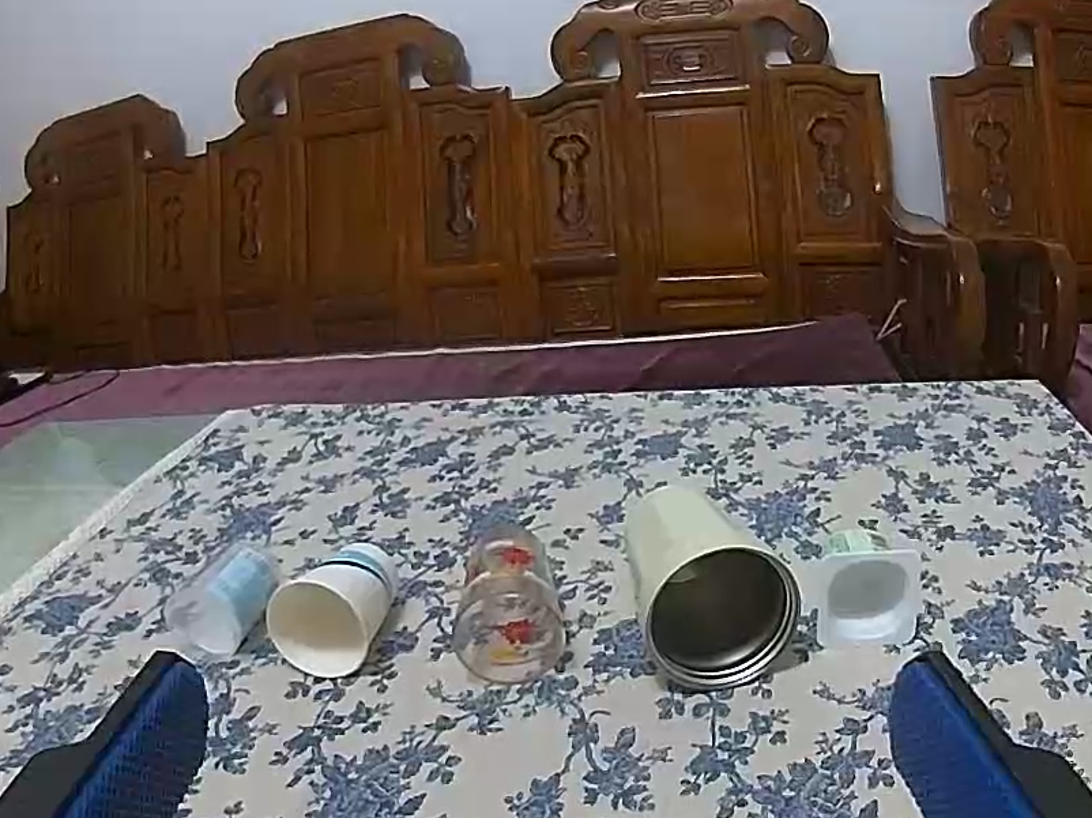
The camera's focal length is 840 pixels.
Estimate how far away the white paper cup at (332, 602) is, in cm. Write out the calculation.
Real size ≈ 6.3 cm
Endpoints: (311, 569), (366, 654)
Apparent size = √((366 − 311)² + (654 − 569)²) = 101 px
Depth = focal length × real size / apparent size = 840 × 6.3 / 101 = 52.4 cm
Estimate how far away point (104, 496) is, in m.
0.833
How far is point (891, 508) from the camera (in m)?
0.628
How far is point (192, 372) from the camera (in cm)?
165.7
